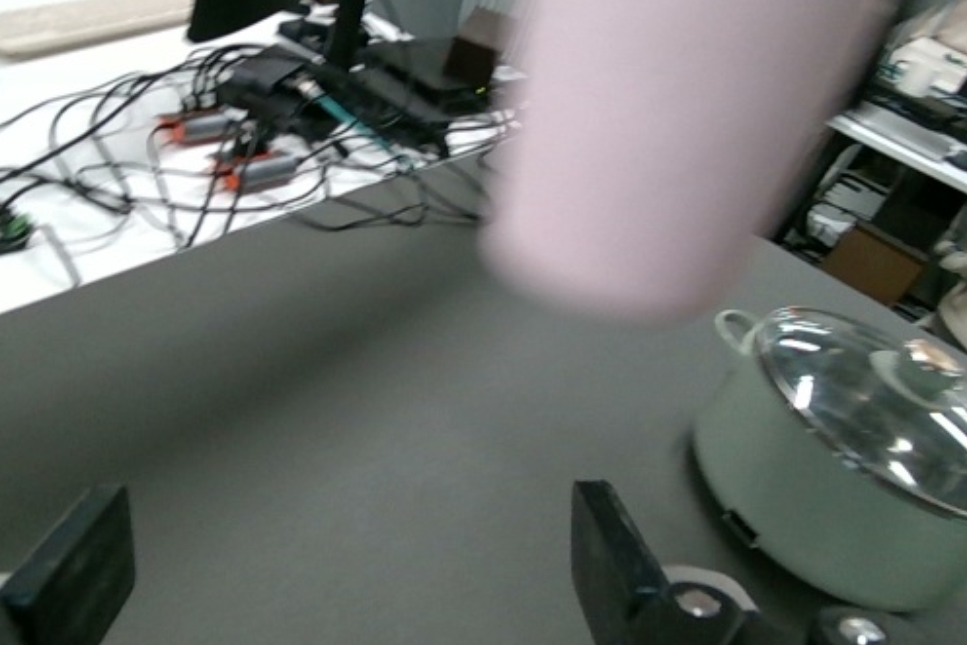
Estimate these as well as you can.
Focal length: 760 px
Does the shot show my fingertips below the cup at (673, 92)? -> yes
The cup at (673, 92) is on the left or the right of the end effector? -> right
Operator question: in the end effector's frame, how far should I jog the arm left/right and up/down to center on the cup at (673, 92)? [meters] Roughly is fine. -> right by 0.08 m, then up by 0.10 m
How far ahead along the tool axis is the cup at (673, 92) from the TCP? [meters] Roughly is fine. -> around 0.04 m
